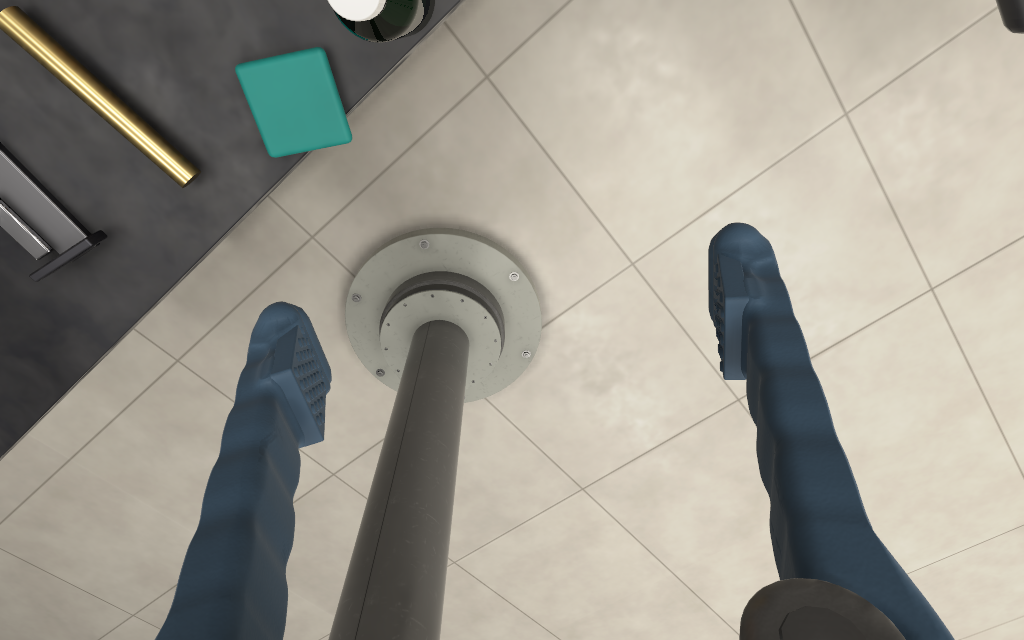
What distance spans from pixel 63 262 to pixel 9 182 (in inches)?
2.89

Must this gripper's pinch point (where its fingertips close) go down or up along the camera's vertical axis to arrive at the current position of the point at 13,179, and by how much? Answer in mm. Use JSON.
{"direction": "up", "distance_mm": 109}

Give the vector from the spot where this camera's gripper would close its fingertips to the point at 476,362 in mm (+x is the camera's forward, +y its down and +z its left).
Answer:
(1270, 117, 93)

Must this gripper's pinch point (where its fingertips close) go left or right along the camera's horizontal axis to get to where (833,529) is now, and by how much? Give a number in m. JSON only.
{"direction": "right", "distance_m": 0.046}

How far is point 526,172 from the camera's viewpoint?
1340mm

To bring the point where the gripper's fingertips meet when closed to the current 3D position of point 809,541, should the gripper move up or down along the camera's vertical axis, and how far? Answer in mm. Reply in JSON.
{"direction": "down", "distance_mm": 36}

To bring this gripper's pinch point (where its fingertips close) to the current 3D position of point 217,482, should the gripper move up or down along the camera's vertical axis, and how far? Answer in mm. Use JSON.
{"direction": "down", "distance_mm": 37}

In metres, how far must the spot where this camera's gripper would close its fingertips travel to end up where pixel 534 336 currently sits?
1.345

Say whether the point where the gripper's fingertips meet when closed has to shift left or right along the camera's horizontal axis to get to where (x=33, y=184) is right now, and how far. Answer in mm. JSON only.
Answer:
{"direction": "left", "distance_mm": 389}

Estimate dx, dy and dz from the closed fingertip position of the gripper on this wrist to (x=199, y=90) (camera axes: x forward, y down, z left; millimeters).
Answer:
(241, -172, 239)

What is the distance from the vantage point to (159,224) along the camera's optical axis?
47.0cm

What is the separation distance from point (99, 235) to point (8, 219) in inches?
2.78

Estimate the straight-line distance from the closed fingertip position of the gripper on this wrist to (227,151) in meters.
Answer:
0.374

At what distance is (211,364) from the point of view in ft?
5.266

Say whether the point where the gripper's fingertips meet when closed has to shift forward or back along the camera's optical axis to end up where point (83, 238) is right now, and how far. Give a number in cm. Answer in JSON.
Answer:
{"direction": "forward", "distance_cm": 29.0}

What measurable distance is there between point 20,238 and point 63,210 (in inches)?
1.71

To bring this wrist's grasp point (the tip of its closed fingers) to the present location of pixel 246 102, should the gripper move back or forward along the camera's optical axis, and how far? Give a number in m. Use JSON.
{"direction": "forward", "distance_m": 0.246}

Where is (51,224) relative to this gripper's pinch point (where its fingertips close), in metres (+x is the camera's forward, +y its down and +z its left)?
(0.284, -0.076, 0.388)

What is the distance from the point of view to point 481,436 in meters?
1.756

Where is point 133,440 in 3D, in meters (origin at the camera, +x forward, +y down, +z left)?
(1.744, 0.386, 1.212)
